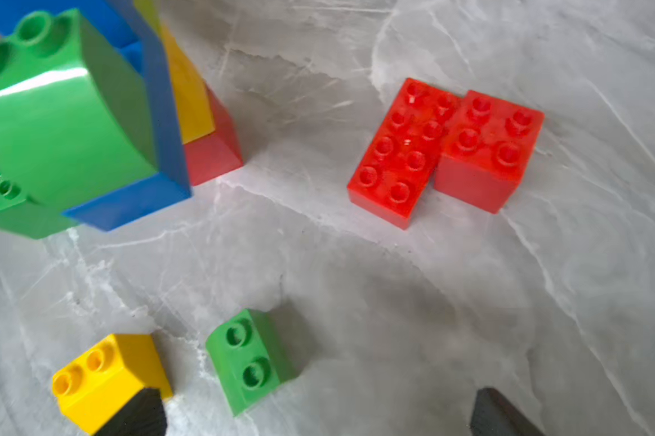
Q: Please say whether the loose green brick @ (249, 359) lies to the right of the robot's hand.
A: no
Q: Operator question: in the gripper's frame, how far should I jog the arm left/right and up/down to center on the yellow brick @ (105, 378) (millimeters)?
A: left by 90 millimeters and down by 49 millimeters
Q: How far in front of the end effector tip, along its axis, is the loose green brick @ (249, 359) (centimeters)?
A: around 4.6 centimeters
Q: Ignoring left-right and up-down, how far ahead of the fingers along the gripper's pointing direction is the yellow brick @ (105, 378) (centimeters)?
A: around 4.8 centimeters
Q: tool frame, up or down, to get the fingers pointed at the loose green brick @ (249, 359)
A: down
